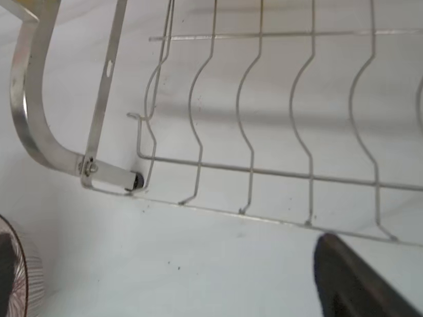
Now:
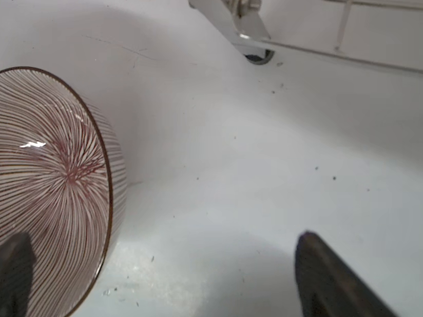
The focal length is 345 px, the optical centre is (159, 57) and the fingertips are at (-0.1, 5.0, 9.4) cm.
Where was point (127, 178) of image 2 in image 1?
[49, 288]
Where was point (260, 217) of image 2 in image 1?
[137, 304]
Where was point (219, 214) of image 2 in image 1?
[111, 306]
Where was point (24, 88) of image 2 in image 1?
out of view
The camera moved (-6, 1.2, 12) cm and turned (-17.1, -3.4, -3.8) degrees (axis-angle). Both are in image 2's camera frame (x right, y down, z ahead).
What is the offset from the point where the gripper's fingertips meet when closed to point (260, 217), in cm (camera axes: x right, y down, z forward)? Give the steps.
Same point in image 1: (137, 304)
Lens distortion: small
With the camera's turn undone = (137, 304) rotated by (17.1, 3.4, 3.8) degrees = (148, 171)
Disparity in x = 148 - 260 = -112 px
Pixels from centre = 148 - 159 = -11 px
Depth = (focal length * move right - pixels from centre * move ahead) / disparity = (345 * (-6) - (-11) * 12) / (-112) = (-2070 - (-132)) / (-112) = -1938 / (-112) = 17.3 cm
Right of the camera ≈ 5.1 cm
Down from the camera ≈ 7.5 cm
From the fingertips = (right, down, depth) - fingertips = (5.1, 7.5, 17.3) - (-0.1, 5.0, 9.4) = (5.2, 2.5, 7.9) cm
Would closing now pinch that exact spot? no
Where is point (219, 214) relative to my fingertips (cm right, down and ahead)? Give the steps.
Same point in image 1: (111, 306)
Lens distortion: small
With the camera's turn undone = (111, 306) rotated by (17.1, 3.4, 3.8) degrees = (126, 170)
Disparity in x = 126 - 219 = -93 px
Pixels from centre = 126 - 159 = -33 px
Depth = (focal length * move right - pixels from centre * move ahead) / disparity = (345 * (-6) - (-33) * 12) / (-93) = (-2070 - (-396)) / (-93) = -1674 / (-93) = 18.0 cm
Right of the camera ≈ 3.2 cm
Down from the camera ≈ 7.7 cm
From the fingertips = (right, down, depth) - fingertips = (3.2, 7.7, 18.0) - (-0.1, 5.0, 9.4) = (3.3, 2.7, 8.6) cm
Would closing now pinch that exact spot? no
